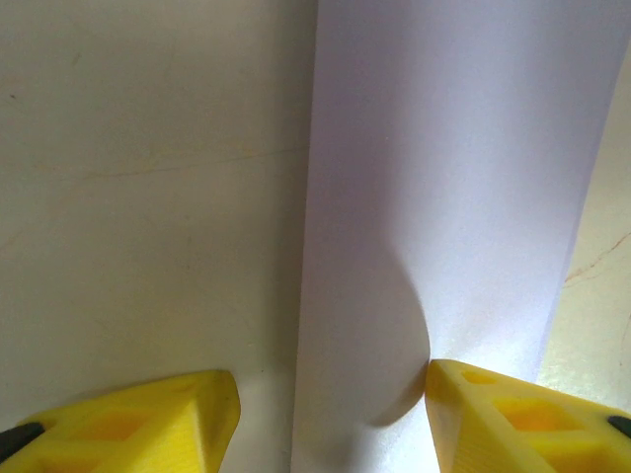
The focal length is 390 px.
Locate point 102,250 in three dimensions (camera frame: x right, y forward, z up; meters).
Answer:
(-0.040, 0.072, -0.003)

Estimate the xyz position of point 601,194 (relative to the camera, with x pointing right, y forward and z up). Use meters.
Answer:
(0.086, 0.115, 0.013)

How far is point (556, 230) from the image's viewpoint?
0.371 feet

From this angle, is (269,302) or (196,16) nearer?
(196,16)

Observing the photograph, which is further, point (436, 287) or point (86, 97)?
point (436, 287)

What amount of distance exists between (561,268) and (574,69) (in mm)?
57

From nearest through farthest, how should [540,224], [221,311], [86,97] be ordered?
[86,97], [221,311], [540,224]

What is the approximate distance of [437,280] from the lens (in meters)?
0.103

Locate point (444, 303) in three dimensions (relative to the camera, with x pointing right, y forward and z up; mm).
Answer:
(35, 106, -18)

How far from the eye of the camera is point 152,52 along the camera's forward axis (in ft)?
0.214

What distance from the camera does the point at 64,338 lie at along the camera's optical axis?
7.5cm

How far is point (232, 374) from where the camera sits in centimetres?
9.0

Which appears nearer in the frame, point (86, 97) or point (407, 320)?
point (86, 97)

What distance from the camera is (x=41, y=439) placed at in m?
0.061

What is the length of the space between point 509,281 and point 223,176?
0.087 metres

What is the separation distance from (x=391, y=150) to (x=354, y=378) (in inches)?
2.35

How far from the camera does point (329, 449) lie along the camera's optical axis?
108 millimetres

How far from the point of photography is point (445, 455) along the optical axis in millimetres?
81

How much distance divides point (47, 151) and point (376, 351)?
0.279ft

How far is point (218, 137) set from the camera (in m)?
0.073

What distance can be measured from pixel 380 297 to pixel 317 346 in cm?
2.0

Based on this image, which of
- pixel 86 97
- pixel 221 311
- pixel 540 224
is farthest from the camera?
pixel 540 224

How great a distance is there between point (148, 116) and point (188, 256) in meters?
0.027
